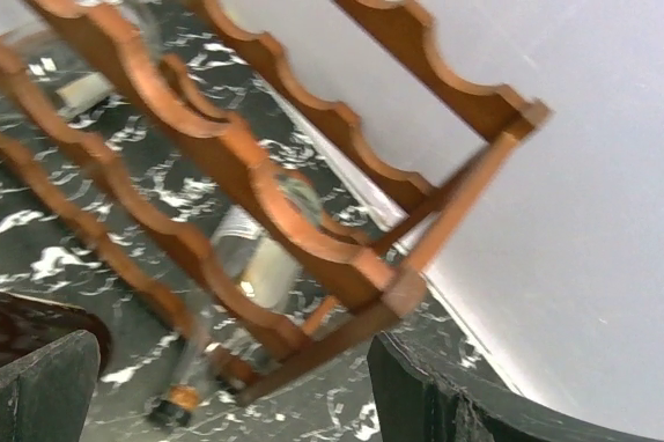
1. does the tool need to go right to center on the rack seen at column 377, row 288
Yes.
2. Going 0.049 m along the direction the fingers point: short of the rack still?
Yes.
